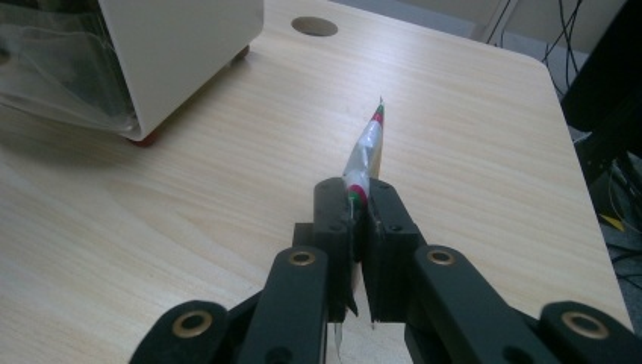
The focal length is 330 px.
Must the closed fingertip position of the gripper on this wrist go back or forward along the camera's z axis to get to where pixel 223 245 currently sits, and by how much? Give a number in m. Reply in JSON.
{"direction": "forward", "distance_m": 0.047}

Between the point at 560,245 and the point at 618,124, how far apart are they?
1.210 meters

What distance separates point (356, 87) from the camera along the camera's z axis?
0.271 m

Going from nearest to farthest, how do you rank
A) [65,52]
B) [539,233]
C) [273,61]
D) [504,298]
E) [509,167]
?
[65,52] < [504,298] < [539,233] < [509,167] < [273,61]

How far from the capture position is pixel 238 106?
23.3cm

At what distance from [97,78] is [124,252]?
0.259 ft

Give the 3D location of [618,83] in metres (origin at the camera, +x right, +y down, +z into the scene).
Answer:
(0.958, -0.318, 1.052)

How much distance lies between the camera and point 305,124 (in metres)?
0.229

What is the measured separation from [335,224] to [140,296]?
106mm

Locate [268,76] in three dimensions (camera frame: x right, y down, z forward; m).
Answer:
(-0.042, -0.085, 0.265)

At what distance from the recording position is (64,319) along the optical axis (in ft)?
0.423

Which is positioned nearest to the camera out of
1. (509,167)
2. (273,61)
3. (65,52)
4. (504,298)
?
(65,52)

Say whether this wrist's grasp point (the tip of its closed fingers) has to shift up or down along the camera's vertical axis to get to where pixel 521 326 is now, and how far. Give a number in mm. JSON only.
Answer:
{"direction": "down", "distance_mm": 16}

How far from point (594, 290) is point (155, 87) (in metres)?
0.250

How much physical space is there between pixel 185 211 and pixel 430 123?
0.604 ft

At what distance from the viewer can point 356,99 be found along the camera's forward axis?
0.851ft

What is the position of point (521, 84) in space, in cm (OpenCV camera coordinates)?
(19.6, -9.5, 31.8)

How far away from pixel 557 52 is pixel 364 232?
183.2 cm

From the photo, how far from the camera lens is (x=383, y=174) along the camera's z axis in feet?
0.677

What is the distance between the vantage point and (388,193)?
0.308 feet

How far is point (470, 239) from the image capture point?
7.18 inches

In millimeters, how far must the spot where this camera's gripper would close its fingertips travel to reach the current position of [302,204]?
73

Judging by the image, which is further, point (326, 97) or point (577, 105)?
point (577, 105)

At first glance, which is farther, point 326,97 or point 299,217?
point 326,97

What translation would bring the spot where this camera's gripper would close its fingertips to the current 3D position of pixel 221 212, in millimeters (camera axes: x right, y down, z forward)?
(-60, 10, 59)

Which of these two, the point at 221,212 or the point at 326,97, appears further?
the point at 326,97

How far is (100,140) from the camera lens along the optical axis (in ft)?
0.639
